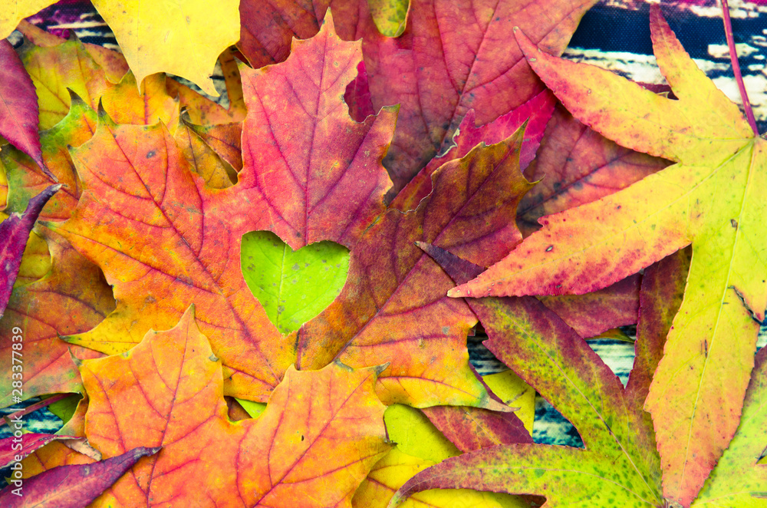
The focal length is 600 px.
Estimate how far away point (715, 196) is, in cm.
18.2
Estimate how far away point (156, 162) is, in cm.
15.9
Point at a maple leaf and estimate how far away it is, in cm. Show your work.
Pixel: (208, 227)
Opposite edges: (73, 338), (392, 110)
Size in pixels = sqrt((392 - 73)**2 + (338 - 110)**2) = 392 px
Actual size ~ 10.8 cm
Depth = focal length * actual size / size in pixels = 600 * 10.8 / 392 = 16.5 cm
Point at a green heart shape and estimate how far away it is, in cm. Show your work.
Pixel: (292, 277)
Opposite edges: (240, 262), (340, 289)
Size in pixels = sqrt((340 - 240)**2 + (289 - 262)**2) = 104 px
Actual size ~ 3.0 cm
Depth = focal length * actual size / size in pixels = 600 * 3.0 / 104 = 17.3 cm
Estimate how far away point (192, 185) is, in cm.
16.3
